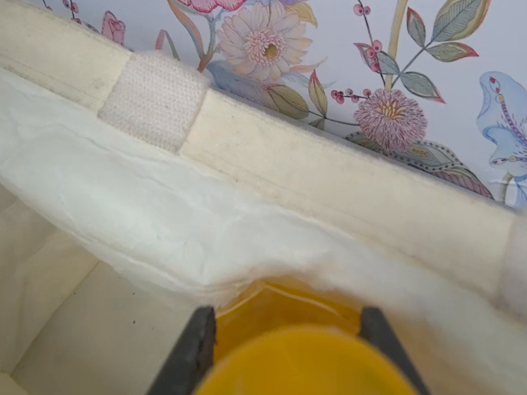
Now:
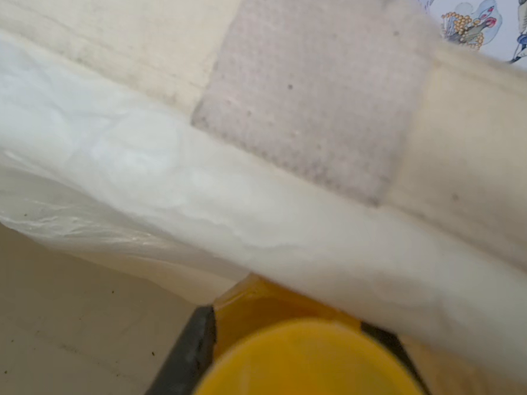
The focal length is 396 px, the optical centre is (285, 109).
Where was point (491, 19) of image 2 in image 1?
out of view
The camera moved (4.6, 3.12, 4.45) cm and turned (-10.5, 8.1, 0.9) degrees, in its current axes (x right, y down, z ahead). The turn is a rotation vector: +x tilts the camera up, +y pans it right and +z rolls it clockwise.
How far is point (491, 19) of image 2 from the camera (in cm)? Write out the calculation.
In image 1: out of view, so can't triangulate
Estimated depth ≈ 41.4 cm
